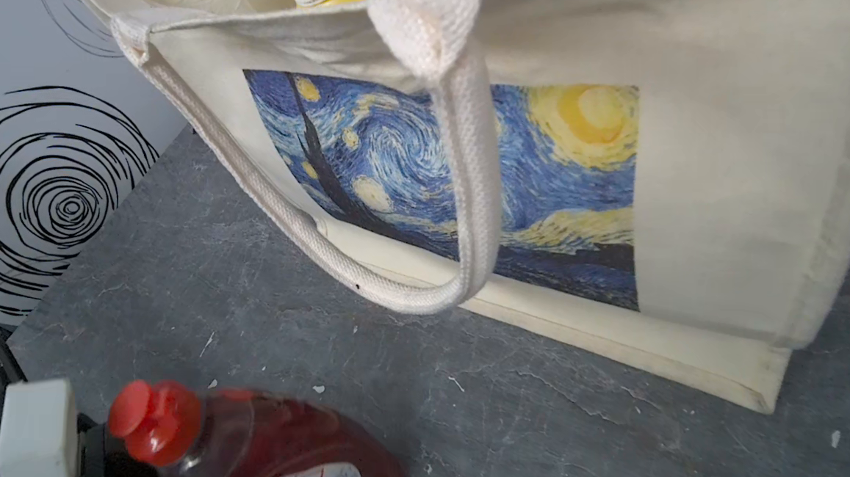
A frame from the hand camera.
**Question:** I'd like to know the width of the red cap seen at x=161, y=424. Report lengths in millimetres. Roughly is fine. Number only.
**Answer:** 34

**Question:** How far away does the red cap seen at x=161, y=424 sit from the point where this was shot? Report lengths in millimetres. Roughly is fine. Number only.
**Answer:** 195

